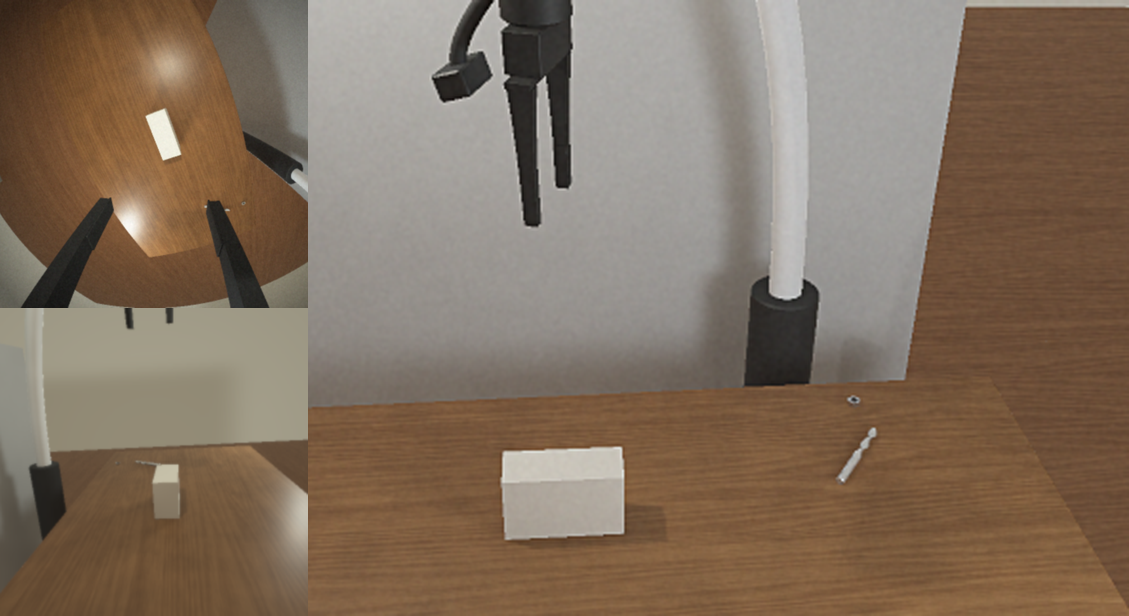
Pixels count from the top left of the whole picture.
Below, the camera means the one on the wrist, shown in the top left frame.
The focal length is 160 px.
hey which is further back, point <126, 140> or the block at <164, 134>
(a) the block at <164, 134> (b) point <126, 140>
b
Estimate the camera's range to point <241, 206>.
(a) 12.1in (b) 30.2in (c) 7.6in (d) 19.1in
d
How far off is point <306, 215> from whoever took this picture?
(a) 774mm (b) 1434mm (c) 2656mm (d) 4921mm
b
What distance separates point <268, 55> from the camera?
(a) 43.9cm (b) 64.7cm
a
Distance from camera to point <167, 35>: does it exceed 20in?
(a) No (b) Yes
a
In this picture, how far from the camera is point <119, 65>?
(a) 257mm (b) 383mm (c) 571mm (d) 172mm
b
